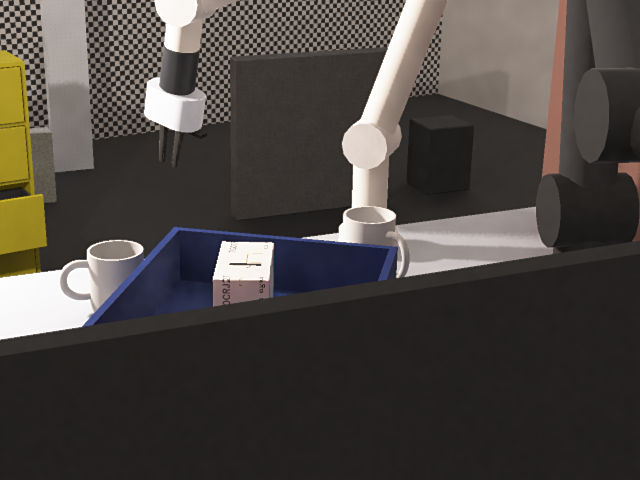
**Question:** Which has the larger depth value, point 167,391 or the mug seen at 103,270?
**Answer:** the mug seen at 103,270

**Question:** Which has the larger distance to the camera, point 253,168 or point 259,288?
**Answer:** point 253,168

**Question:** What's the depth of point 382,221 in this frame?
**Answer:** roughly 144cm

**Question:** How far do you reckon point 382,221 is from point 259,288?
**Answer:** roughly 26cm

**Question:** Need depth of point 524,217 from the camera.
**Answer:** roughly 172cm

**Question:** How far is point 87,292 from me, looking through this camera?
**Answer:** roughly 135cm

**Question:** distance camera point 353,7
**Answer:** roughly 530cm

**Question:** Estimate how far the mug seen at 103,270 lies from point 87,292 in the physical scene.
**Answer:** roughly 5cm

